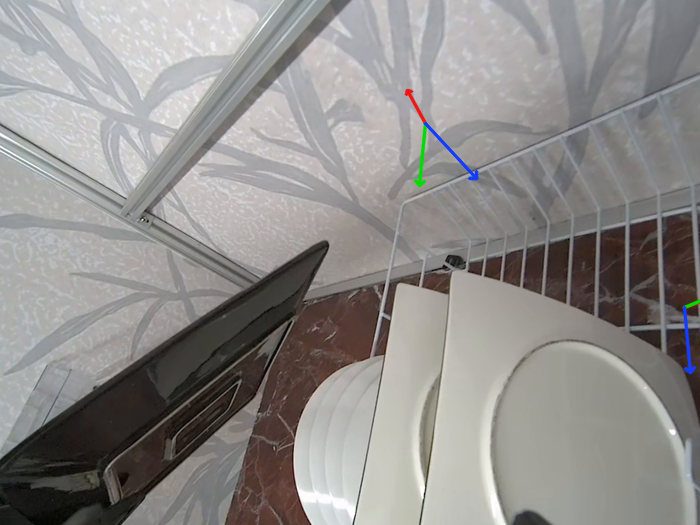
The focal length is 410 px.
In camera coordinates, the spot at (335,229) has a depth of 70.6 cm.
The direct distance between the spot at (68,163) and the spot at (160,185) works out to 23.3 cm.
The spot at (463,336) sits 28.6 cm from the camera.
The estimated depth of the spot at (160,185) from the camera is 62.9 cm.
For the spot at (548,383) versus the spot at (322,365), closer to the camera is the spot at (548,383).
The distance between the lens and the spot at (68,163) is 70.5 cm.
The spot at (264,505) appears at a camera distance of 67.4 cm.
